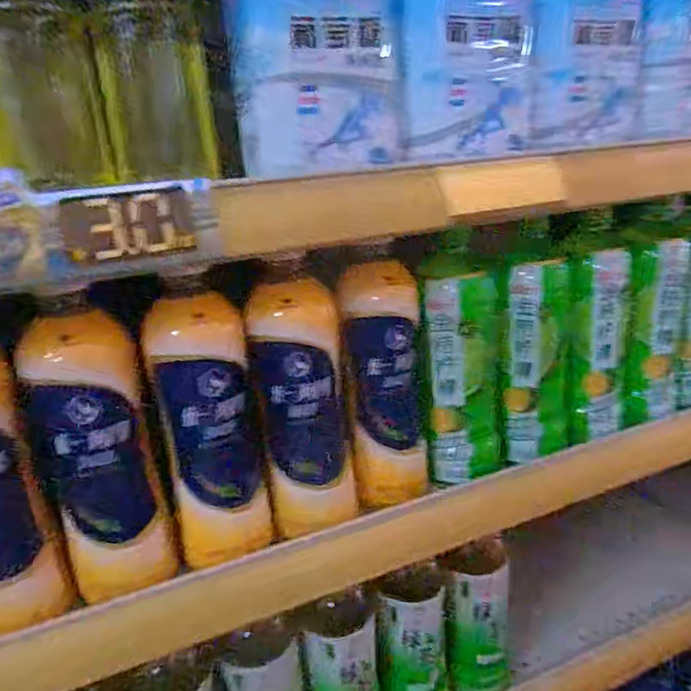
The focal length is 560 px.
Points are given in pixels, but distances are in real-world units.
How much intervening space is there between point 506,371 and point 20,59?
38.6 centimetres

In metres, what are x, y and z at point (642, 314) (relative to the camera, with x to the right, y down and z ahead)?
(0.254, -0.027, 0.476)

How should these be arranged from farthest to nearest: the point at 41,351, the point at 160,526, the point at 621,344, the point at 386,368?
the point at 621,344 → the point at 386,368 → the point at 160,526 → the point at 41,351

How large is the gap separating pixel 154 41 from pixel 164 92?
0.094ft

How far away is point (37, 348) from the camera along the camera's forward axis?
309 millimetres

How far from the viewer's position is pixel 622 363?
1.556 feet

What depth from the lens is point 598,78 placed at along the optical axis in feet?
1.262

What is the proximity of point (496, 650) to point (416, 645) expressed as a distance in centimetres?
8.7

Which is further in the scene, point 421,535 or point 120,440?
point 421,535

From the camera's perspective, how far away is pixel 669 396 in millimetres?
508

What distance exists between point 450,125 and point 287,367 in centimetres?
18.8

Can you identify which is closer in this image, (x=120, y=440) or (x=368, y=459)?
(x=120, y=440)

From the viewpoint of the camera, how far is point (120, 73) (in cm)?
34.4

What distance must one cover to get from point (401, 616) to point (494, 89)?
415 millimetres

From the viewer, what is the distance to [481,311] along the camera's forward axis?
1.367 ft

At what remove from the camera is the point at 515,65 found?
361mm

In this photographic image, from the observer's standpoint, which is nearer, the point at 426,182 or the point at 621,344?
the point at 426,182

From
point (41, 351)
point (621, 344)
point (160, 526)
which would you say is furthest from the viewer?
point (621, 344)

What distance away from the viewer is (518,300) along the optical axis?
1.394 ft

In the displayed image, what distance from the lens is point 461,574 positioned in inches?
19.06

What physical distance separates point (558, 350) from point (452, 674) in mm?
310

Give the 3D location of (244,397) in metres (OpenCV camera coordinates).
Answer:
(-0.065, 0.033, 0.359)

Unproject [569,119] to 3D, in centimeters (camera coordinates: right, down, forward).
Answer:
(15.6, -15.7, 38.6)
